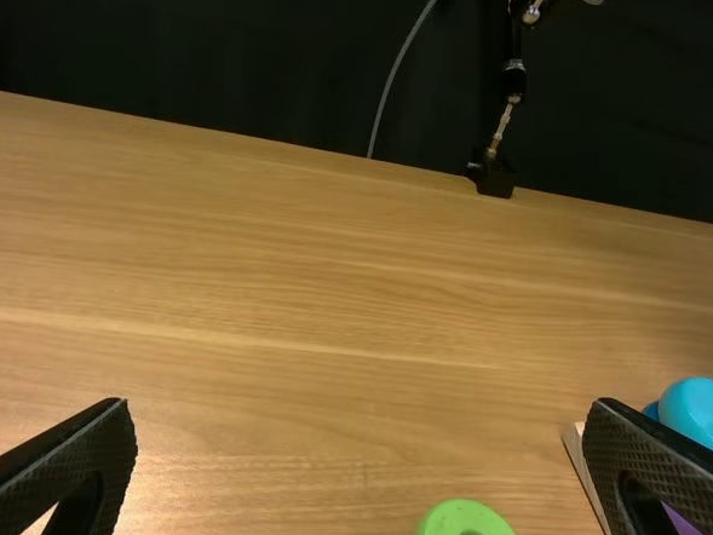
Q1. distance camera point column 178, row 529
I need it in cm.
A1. 20.7

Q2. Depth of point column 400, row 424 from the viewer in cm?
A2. 28.2

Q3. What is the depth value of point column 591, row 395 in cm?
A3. 34.1

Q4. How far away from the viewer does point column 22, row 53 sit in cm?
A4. 59.4

